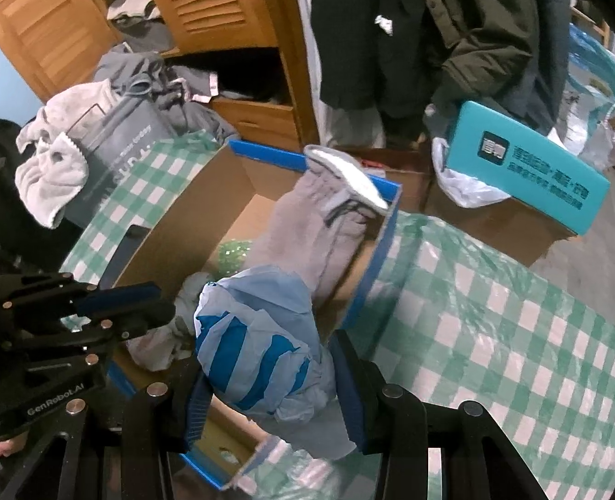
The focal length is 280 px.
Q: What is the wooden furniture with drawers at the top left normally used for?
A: Storing things
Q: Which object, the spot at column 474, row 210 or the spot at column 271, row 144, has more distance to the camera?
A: The spot at column 271, row 144 is further away.
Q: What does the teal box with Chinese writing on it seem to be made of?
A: It seems to be made of cardboard.
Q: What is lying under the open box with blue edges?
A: A green and white checked cloth is under the box.
